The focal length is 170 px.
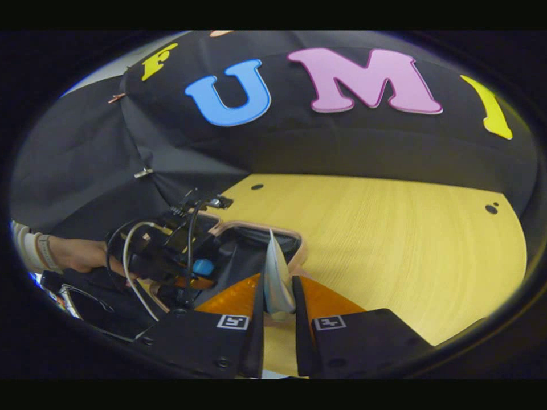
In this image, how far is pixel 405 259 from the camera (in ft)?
0.849

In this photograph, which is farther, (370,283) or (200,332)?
(370,283)

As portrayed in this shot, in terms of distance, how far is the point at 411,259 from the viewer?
25.1 centimetres

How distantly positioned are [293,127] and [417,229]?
498 millimetres

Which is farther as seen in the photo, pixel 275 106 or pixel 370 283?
pixel 275 106

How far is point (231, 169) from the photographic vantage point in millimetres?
759

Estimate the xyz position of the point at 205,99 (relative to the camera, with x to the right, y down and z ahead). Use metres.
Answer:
(-0.262, -0.473, 0.488)

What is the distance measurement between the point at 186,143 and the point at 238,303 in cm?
74.3

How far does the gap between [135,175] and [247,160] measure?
56.9 cm

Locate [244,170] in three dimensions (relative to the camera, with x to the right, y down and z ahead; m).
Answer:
(-0.135, -0.181, 0.776)

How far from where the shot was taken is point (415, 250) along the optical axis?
10.38 inches

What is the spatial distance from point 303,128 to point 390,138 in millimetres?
275

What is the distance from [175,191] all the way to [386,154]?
895 mm

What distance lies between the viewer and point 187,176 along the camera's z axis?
2.363 feet

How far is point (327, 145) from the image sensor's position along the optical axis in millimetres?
506

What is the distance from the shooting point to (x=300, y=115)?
1.491ft

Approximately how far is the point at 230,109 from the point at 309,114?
0.934 ft

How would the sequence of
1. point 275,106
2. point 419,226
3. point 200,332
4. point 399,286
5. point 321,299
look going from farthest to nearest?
point 275,106, point 419,226, point 399,286, point 321,299, point 200,332

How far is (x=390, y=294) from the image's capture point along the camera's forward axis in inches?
8.42

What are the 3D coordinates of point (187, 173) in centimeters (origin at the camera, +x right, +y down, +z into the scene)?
(-39.5, -17.0, 71.2)

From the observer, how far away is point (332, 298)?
3.73 inches

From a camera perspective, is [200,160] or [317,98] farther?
[200,160]

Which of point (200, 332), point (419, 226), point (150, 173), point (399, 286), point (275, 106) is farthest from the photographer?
point (150, 173)
